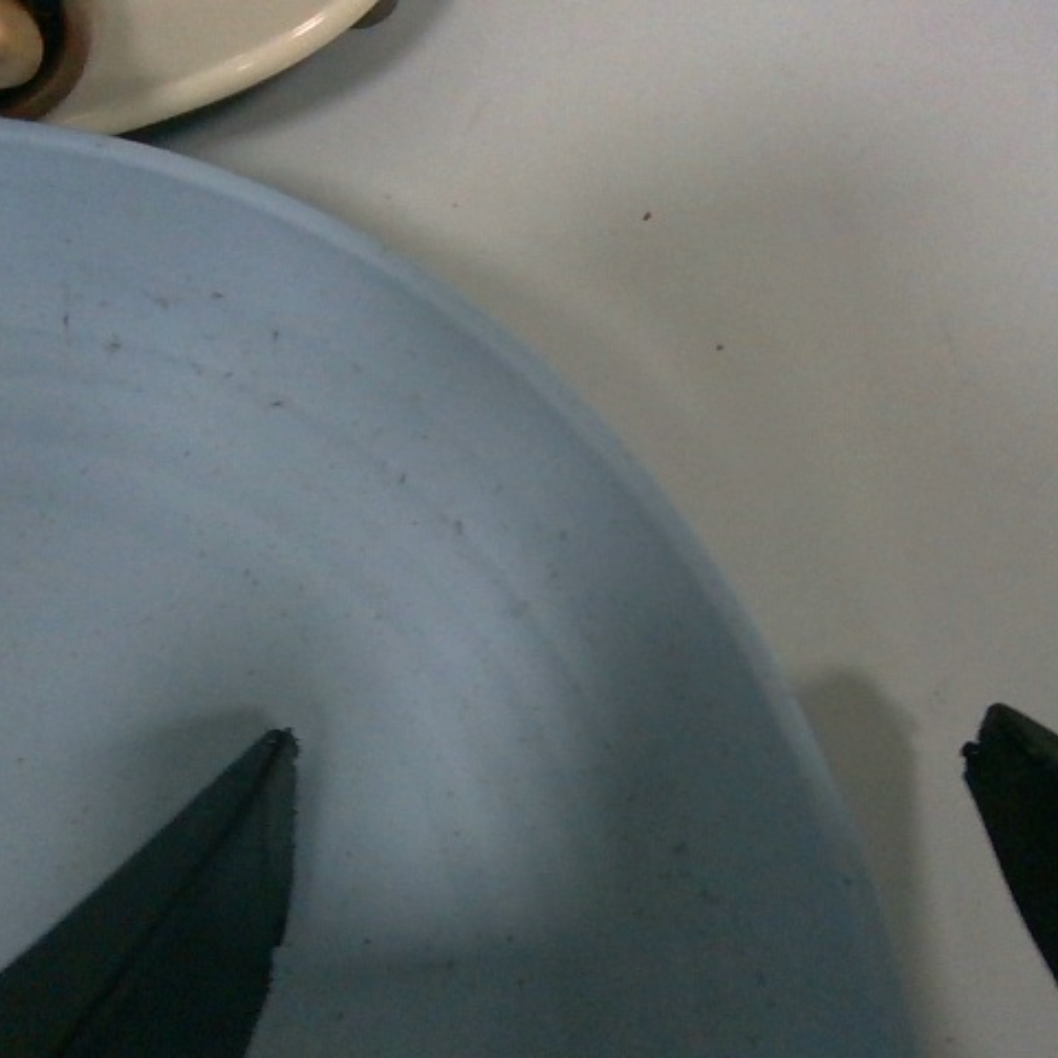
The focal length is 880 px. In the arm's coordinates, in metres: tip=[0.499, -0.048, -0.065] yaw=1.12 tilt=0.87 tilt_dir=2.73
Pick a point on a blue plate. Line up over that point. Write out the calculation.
Blue plate: at (184, 474)
Where the gripper would land: (594, 736)
Error right in the picture ~ -0.052 m
Error up in the picture ~ 0.032 m
Picture right, in the arm's axes = (cos(yaw), sin(yaw)) = (cos(1.12), sin(1.12)) = (0.436, 0.900)
Picture up, in the arm's axes = (-sin(yaw), cos(yaw)) = (-0.900, 0.436)
Move = error right * picture right + error up * picture up = -0.052 * (0.436, 0.900) + 0.032 * (-0.900, 0.436) = (-0.051, -0.033) m
Target = tip + move = (0.499, -0.048) + (-0.051, -0.033) = (0.448, -0.081) m
Distance to move = sqrt((-0.051)**2 + (-0.033)**2) = 0.061 m
Lined up already (within 0.02 m)? 0.061 >= 0.02, so no
